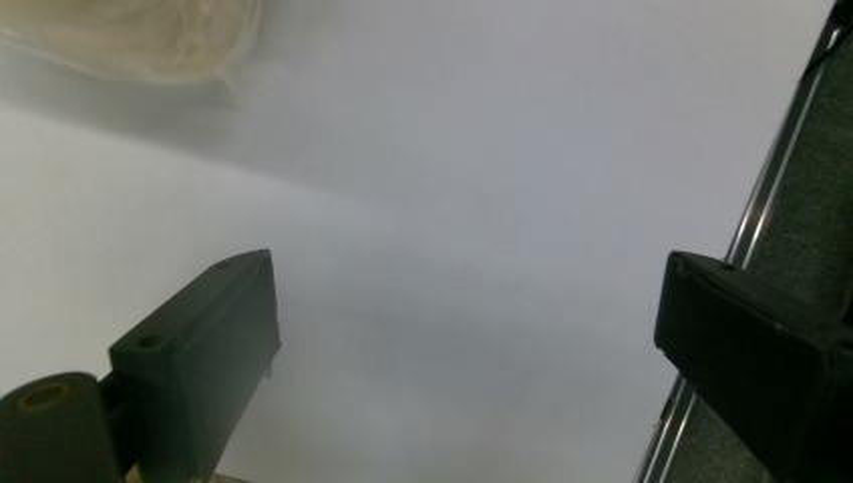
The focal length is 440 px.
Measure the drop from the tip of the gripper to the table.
0.167 meters
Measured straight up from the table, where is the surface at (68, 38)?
0.019 meters
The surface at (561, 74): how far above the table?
0.000 meters
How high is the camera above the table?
0.276 meters
